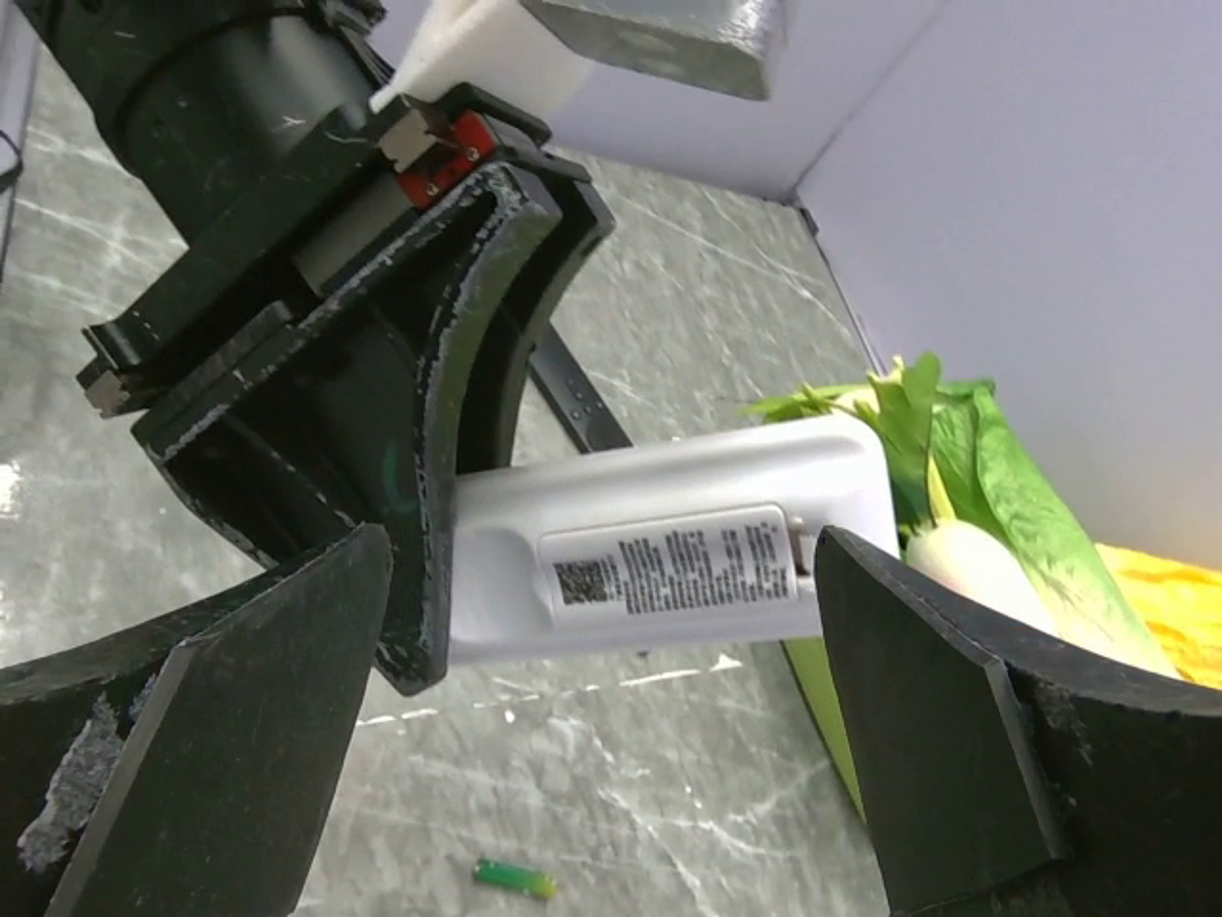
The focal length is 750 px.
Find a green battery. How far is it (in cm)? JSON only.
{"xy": [510, 877], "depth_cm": 37.7}
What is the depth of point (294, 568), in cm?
11.8
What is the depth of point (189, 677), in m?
0.083
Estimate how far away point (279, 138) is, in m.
0.145
